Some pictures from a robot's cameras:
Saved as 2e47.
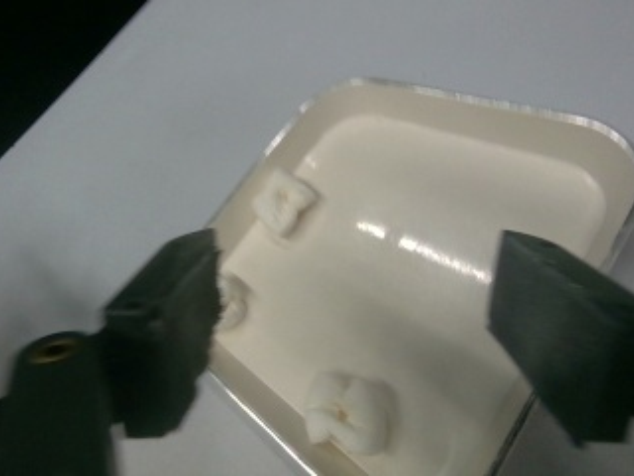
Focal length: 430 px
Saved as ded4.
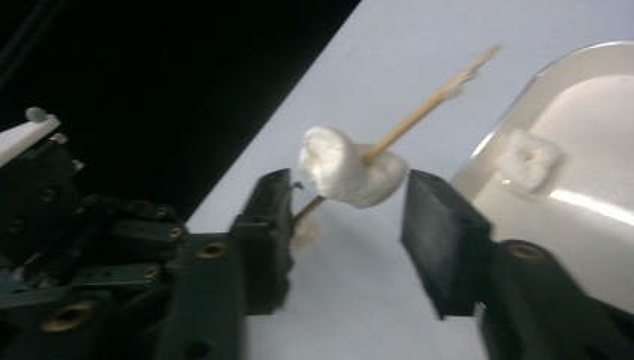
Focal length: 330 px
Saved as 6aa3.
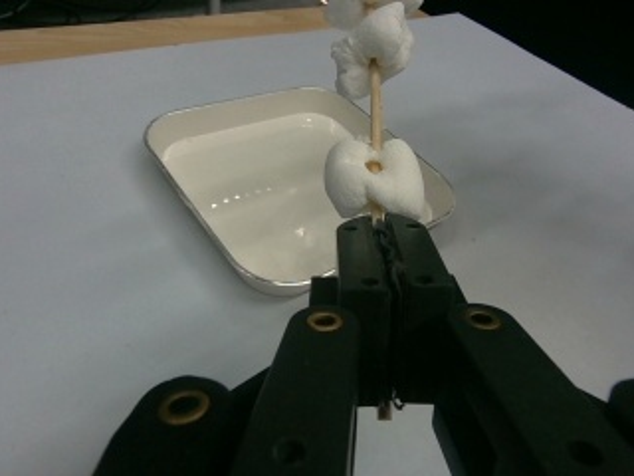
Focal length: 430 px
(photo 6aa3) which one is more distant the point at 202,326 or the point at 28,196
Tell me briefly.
The point at 28,196 is deeper.
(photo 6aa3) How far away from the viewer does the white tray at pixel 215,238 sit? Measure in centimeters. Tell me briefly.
20.7 centimeters from the camera.
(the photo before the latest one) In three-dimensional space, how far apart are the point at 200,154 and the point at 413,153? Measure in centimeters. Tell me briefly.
roughly 81.3 centimeters
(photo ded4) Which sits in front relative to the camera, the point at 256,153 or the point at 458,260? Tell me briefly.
The nearer one is the point at 458,260.
